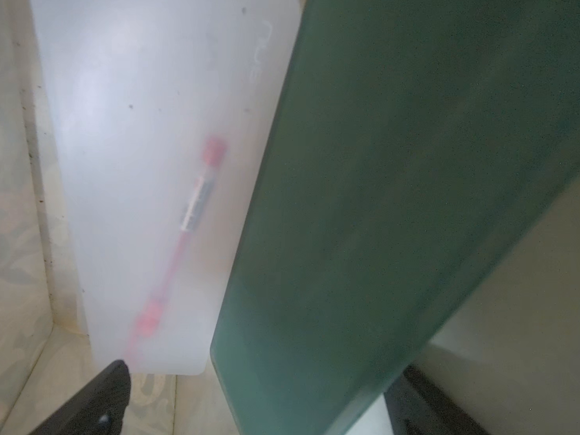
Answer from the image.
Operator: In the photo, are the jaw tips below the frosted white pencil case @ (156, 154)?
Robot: yes
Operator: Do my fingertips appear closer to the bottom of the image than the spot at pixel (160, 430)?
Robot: no
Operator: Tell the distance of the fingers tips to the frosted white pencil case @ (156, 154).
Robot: 0.084 metres
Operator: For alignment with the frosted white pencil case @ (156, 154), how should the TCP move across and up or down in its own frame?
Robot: left by 0.041 metres; up by 0.062 metres
